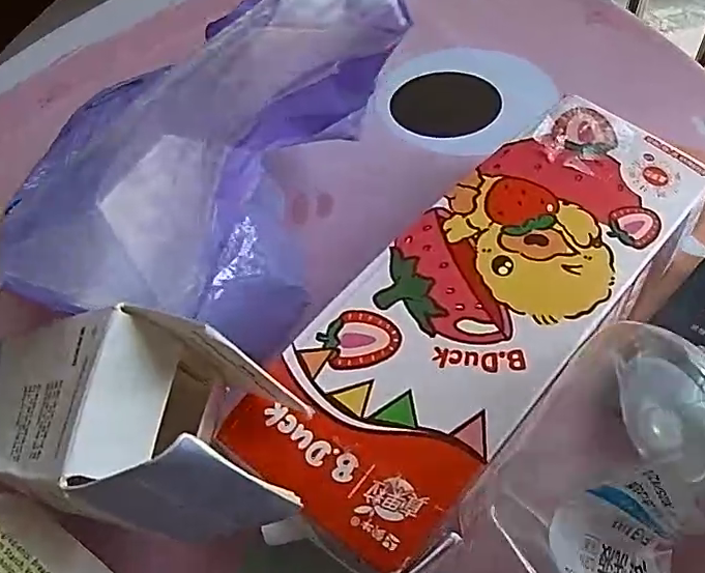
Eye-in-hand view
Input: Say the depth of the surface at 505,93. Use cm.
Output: 24.3 cm
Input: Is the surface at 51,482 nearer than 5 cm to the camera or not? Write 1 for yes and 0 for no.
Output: 0
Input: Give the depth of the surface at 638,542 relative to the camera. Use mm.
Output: 107 mm
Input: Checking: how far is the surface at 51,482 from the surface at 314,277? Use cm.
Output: 10.9 cm
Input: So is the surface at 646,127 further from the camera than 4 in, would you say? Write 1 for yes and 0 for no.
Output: 1
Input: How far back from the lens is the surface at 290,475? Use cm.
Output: 12.6 cm
